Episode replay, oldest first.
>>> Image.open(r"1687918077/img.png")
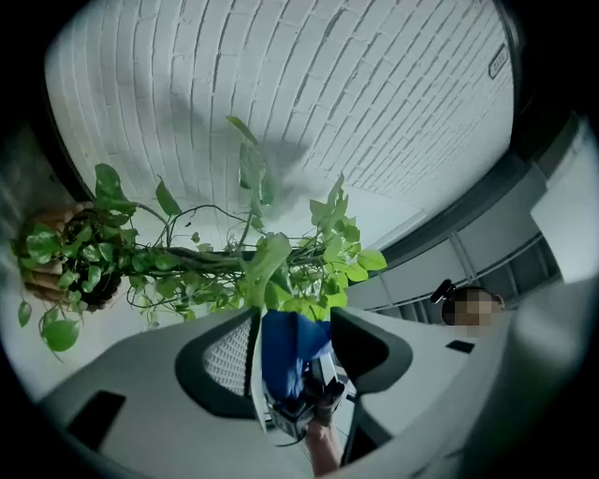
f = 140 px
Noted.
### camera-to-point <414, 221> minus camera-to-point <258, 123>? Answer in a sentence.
Seen from the camera, point <414, 221> lies further off than point <258, 123> by about 38.8 inches.

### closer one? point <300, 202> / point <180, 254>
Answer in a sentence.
When point <300, 202> and point <180, 254> are compared by distance to the camera, the closer is point <180, 254>.

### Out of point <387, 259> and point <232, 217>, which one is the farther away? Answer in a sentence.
Of the two, point <387, 259> and point <232, 217>, the farther is point <387, 259>.

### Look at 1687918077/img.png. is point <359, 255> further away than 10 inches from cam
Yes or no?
Yes.

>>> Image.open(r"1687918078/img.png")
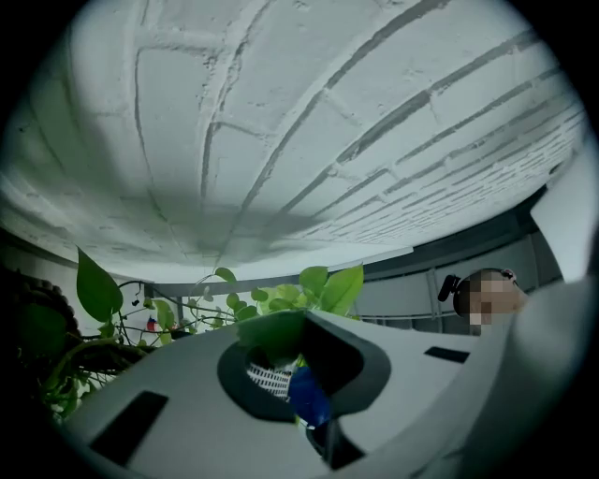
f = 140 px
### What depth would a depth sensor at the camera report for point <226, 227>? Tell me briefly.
Point <226, 227> appears at a camera distance of 11.0 inches.

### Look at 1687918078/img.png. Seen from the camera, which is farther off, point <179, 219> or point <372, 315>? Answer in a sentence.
Seen from the camera, of point <179, 219> and point <372, 315> the further one is point <372, 315>.

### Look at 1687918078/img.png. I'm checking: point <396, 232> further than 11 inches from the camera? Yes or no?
Yes.

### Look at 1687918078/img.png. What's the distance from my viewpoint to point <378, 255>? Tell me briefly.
Point <378, 255> has a depth from the camera of 64.2 inches.

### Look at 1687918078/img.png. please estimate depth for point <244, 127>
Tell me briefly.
The distance from the camera to point <244, 127> is 3.8 inches.

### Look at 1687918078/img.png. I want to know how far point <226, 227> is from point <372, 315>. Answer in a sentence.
The actual distance between point <226, 227> and point <372, 315> is close to 103.8 inches.

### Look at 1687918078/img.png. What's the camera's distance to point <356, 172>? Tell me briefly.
From the lens, point <356, 172> is about 6.8 inches away.

